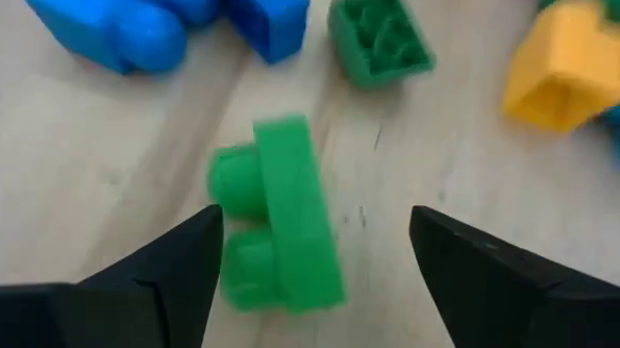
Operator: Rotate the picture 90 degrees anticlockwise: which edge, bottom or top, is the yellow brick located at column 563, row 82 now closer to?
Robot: top
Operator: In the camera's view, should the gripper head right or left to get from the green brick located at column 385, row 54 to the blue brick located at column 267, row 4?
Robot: left
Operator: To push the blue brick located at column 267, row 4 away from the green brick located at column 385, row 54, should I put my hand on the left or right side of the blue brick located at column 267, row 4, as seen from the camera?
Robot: right
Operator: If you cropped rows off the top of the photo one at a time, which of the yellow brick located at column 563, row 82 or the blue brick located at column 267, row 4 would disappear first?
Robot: the blue brick
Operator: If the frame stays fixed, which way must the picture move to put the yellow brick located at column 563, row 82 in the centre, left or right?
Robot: left
